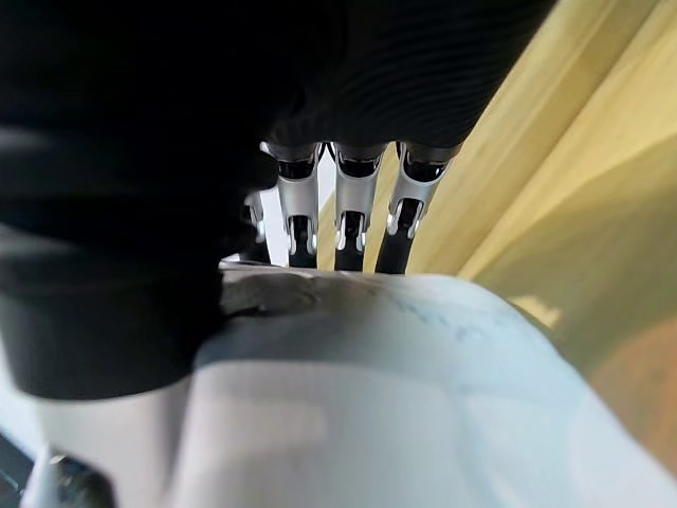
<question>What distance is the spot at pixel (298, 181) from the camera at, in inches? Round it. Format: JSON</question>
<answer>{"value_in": 4}</answer>
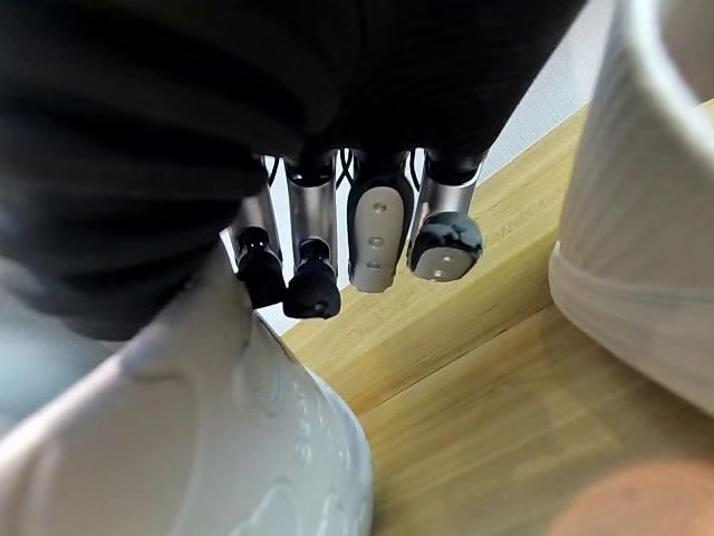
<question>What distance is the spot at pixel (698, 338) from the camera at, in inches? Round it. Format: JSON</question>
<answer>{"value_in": 3}</answer>
